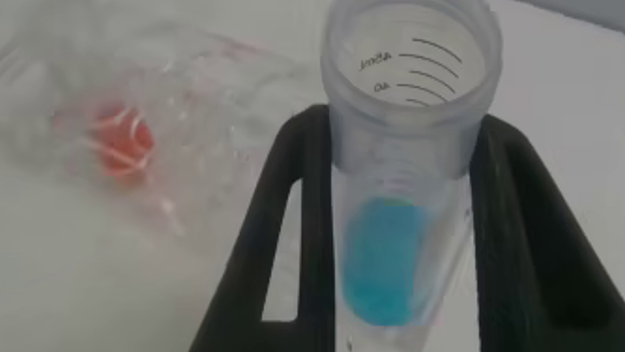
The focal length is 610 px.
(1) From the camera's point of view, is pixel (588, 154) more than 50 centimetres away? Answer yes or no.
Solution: No
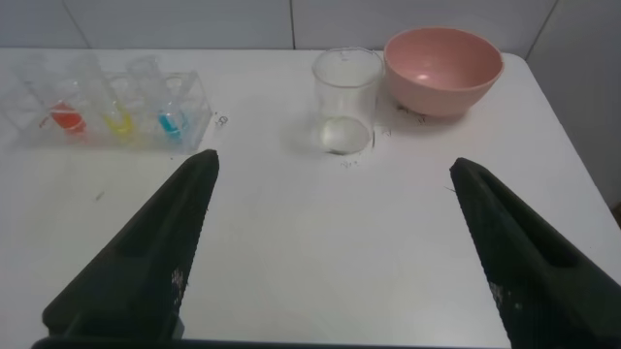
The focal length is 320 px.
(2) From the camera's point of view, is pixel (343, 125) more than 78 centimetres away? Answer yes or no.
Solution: No
